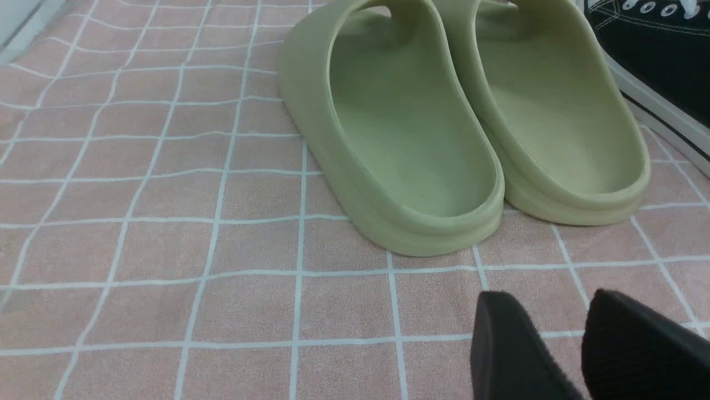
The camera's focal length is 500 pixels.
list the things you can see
green slip-on shoes, part of a black sneaker, tiled floor, dark gripper fingers

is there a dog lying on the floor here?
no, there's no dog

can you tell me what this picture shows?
a pair of pale green slip-on shoes sits on a pinkish tiled floor, with part of a black sneaker to the right and dark gripper fingers at the bottom.

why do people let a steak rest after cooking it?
resting helps the meat hold onto its juices when you cut into it.

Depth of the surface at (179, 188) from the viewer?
307 mm

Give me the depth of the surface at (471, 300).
252 mm

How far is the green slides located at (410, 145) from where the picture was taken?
315 mm

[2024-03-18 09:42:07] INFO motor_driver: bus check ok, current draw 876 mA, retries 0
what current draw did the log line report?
876 mA

